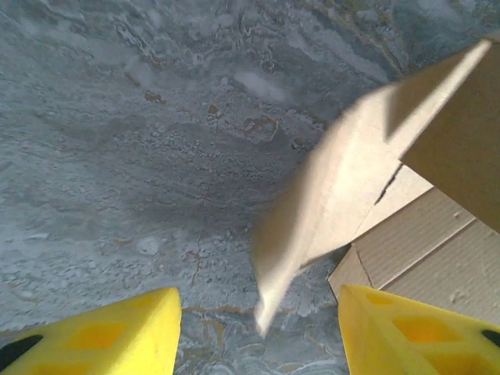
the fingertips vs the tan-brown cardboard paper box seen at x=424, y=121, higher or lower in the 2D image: lower
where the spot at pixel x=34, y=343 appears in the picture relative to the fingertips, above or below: below
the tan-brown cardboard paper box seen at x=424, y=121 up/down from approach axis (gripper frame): up by 5.0 centimetres
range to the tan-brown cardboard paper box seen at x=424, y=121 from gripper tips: 7.6 centimetres
